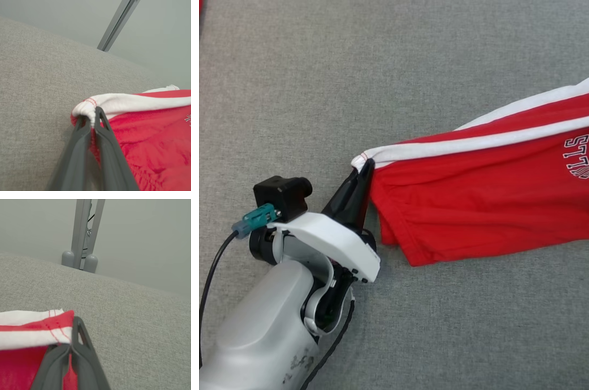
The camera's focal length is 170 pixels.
| pixel <183, 381> depth (centimeters) | 16.2 |
| deeper object, pixel <48, 295> vs the grey metal post at <85, 218> | grey metal post at <85, 218> |
| pixel <108, 321> range from camera (centimeters) | 19.7 |
| foreground pick, pixel <67, 205> vs pixel <77, 249> | pixel <67, 205> |
